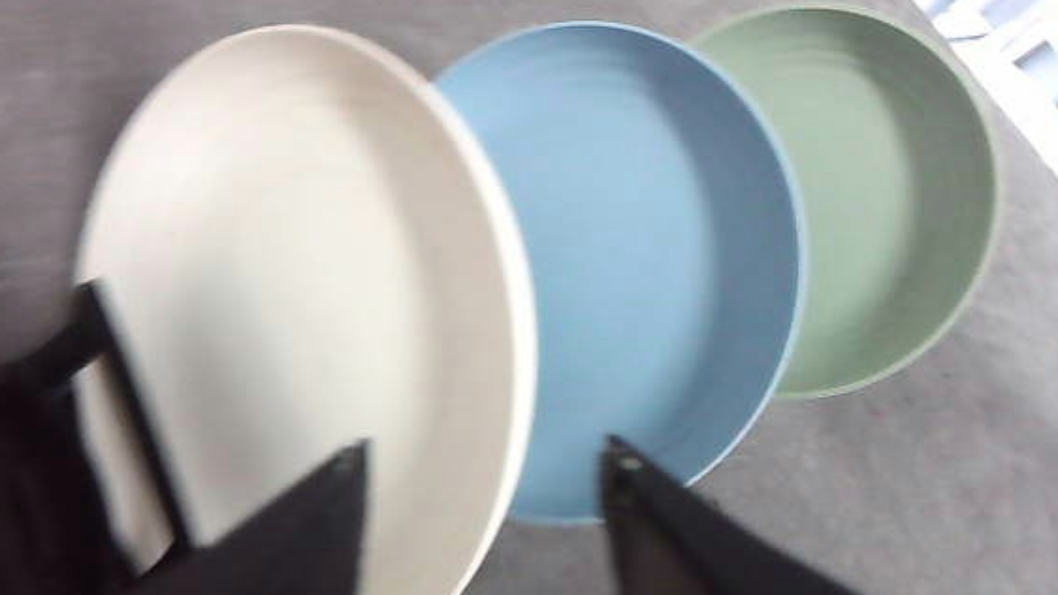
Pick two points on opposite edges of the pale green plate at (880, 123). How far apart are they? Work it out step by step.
Real size ~ 18.0 cm
Edge pixels: (824, 6), (907, 362)
Size in the image = sqrt((907 - 824)**2 + (362 - 6)**2) = 366 px
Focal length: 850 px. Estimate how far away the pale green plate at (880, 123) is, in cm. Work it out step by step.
Distance from the camera = focal length * real size / size in the image = 850 * 18.0 / 366 = 41.8 cm
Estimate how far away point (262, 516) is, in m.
0.104
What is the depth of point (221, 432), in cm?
30.8
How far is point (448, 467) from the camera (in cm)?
24.7
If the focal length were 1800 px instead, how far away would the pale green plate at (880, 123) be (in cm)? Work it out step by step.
Distance from the camera = focal length * real size / size in the image = 1800 * 18.0 / 366 = 88.5 cm
